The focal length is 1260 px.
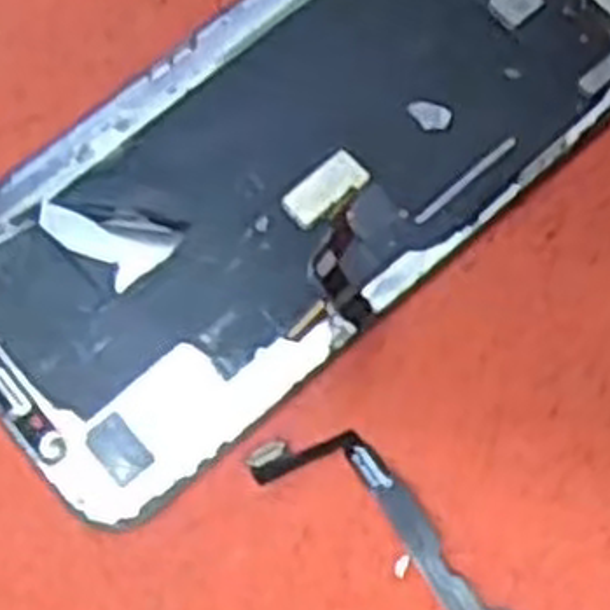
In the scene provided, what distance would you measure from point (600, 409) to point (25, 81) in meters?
0.127

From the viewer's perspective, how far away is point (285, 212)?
0.233m

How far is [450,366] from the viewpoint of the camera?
0.224m

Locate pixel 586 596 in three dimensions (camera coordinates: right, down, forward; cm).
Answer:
(4.6, 4.8, 21.0)

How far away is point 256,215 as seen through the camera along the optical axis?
234mm

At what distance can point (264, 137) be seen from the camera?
9.39 inches

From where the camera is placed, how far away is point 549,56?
9.39 inches

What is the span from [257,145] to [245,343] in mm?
38

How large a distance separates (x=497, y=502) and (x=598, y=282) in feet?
0.144

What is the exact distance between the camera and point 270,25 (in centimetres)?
24.7

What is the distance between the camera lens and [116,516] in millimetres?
218

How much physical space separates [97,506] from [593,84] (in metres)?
0.118

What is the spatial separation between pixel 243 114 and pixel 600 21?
0.235 ft

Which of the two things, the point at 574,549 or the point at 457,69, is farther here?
the point at 457,69

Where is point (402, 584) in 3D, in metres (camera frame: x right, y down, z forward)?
(0.016, 0.046, 0.214)

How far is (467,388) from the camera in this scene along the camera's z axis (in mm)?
223

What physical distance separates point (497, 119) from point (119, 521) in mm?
99

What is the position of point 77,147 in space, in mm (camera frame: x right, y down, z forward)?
(-43, -30, 242)

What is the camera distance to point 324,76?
0.242 m
